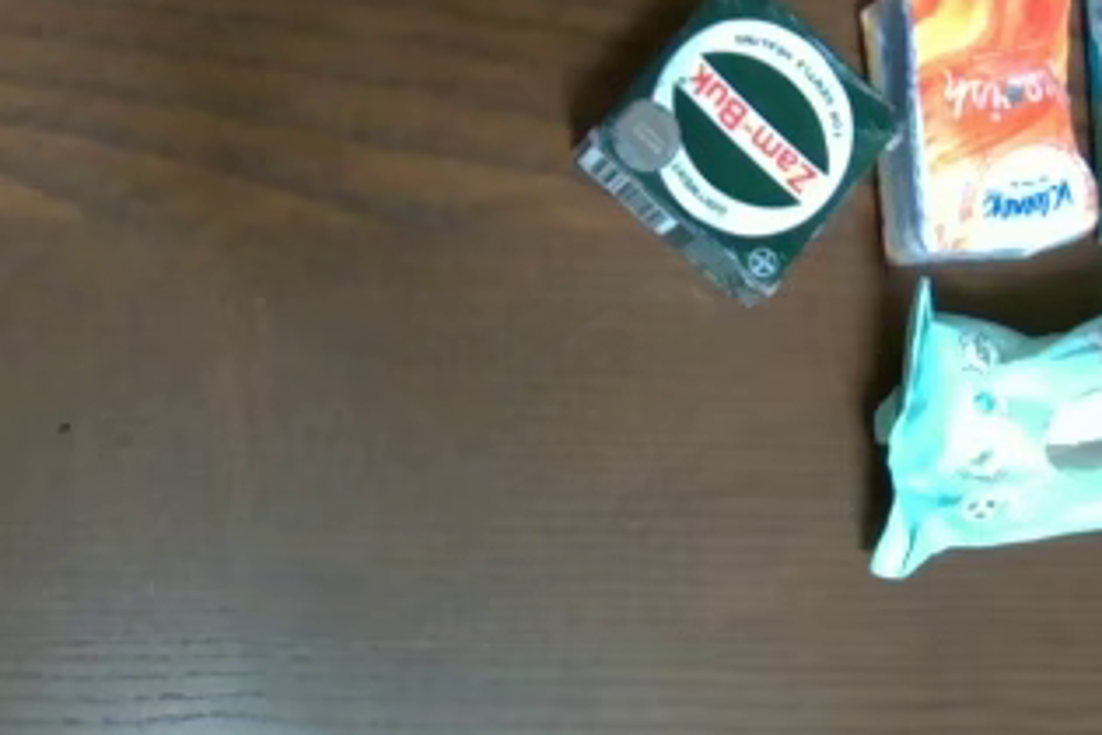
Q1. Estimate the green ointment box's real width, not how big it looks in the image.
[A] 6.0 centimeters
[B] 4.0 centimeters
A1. [A]

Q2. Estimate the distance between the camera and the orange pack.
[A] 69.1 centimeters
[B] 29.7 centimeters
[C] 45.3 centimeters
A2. [B]

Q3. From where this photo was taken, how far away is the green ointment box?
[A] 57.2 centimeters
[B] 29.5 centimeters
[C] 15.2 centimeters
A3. [B]

